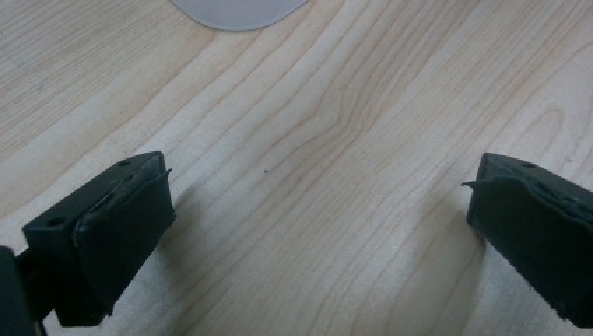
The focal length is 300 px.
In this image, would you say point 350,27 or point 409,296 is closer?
point 409,296

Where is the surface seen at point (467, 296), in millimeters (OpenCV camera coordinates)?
(50, 37, 88)

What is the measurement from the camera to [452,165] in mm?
103

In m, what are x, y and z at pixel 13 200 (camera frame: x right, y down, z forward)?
(-0.091, 0.010, 0.097)

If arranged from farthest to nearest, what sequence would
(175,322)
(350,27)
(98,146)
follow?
(350,27) → (98,146) → (175,322)

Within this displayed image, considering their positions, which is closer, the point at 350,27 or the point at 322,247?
the point at 322,247

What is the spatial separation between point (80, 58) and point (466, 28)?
0.16 metres

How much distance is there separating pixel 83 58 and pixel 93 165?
0.05m

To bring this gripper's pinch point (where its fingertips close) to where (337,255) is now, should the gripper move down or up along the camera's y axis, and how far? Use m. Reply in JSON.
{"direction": "down", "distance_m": 0.024}

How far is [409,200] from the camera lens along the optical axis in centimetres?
9.8

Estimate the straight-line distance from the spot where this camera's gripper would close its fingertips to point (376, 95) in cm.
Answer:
3.5

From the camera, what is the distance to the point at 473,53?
12.2 centimetres

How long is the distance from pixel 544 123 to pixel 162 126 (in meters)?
0.14

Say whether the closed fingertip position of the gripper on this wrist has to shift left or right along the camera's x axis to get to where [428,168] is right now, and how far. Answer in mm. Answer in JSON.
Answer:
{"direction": "right", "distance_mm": 35}

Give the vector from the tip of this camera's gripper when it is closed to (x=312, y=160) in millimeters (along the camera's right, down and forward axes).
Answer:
(-4, -5, -8)

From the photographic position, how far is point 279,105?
111mm

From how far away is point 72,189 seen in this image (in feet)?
0.32

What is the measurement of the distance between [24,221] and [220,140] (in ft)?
0.21

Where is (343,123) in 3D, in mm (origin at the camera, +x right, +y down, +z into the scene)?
(17, -16, 109)

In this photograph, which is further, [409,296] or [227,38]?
[227,38]

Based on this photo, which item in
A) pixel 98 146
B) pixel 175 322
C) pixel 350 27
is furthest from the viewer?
pixel 350 27

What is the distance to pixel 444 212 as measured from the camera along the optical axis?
0.318ft

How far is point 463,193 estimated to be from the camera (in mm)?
99

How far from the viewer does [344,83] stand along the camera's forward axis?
0.12 meters

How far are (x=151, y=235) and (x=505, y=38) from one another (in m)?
0.15

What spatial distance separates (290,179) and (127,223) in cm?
5.0

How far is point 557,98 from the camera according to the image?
114 millimetres
